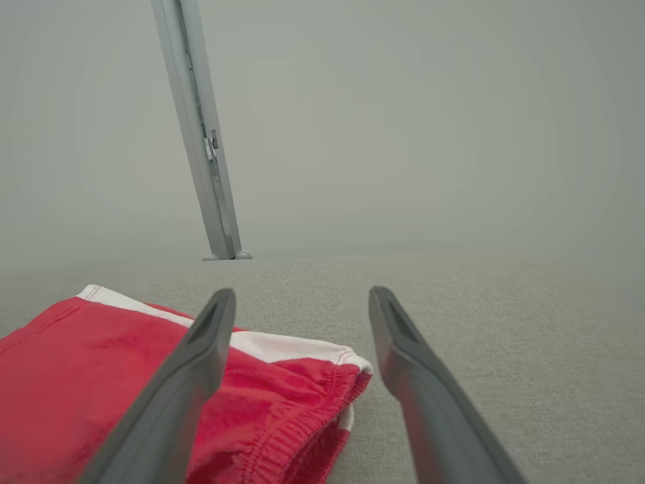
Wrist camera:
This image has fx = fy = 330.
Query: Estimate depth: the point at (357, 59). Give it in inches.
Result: 22.9
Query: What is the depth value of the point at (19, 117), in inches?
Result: 24.4
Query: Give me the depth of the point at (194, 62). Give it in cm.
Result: 59.4
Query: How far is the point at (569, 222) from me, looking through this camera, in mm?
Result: 668
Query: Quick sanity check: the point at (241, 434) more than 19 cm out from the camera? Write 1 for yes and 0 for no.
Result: 0
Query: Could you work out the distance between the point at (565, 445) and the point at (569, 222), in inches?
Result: 23.7
